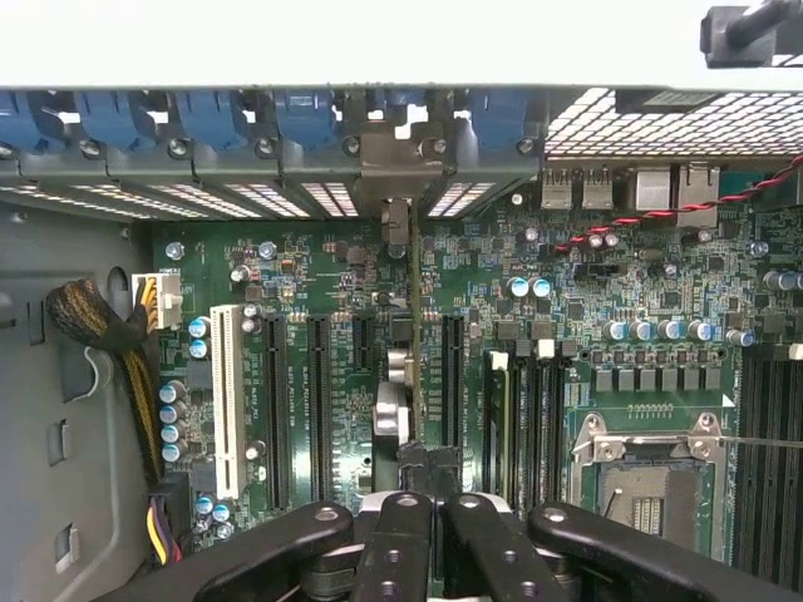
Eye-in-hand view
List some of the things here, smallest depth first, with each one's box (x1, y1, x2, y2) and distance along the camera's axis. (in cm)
- blue plastic clip: [74, 92, 156, 152]; 10.1 cm
- blue plastic clip: [0, 92, 65, 154]; 10.1 cm
- blue plastic clip: [176, 90, 247, 150]; 10.2 cm
- blue plastic clip: [275, 90, 338, 150]; 10.3 cm
- blue plastic clip: [469, 89, 531, 148]; 10.5 cm
- white PCI slot: [210, 305, 246, 499]; 21.4 cm
- cylindrical capacitor: [188, 316, 211, 339]; 21.9 cm
- cylindrical capacitor: [189, 339, 208, 360]; 22.0 cm
- cylindrical capacitor: [158, 380, 187, 404]; 22.1 cm
- cylindrical capacitor: [159, 401, 187, 424]; 22.1 cm
- cylindrical capacitor: [162, 439, 188, 463]; 22.2 cm
- black memory slot: [263, 316, 291, 509]; 22.3 cm
- cylindrical capacitor: [507, 277, 529, 298]; 22.3 cm
- black memory slot: [442, 316, 464, 448]; 22.3 cm
- cylindrical capacitor: [629, 320, 651, 341]; 22.4 cm
- cylindrical capacitor: [602, 320, 627, 341]; 22.5 cm
- cylindrical capacitor: [688, 320, 714, 342]; 22.5 cm
- cylindrical capacitor: [657, 320, 681, 340]; 22.5 cm
- cylindrical capacitor: [725, 329, 755, 347]; 22.7 cm
- black memory slot: [306, 315, 332, 500]; 22.8 cm

